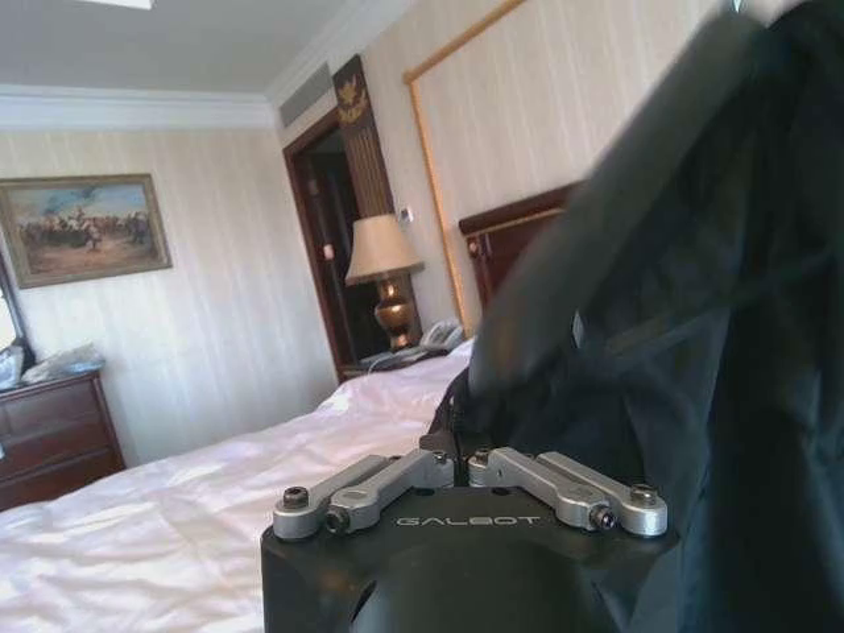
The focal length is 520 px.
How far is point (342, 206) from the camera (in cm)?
402.8
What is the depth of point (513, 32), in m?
2.16
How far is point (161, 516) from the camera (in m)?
1.08
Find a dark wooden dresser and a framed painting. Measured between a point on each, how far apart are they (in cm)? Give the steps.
Dark wooden dresser: at (57, 431), depth ≈ 256.0 cm
Framed painting: at (92, 227), depth ≈ 312.8 cm
Difference across the image ≈ 114.0 cm
Depth difference = 312.8 - 256.0 = 56.8 cm
Total distance = √(difference across the image² + depth difference²) = √(114.0² + 56.8²) = 127.4 cm
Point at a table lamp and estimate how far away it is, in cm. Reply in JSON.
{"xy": [383, 251], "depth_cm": 270.3}
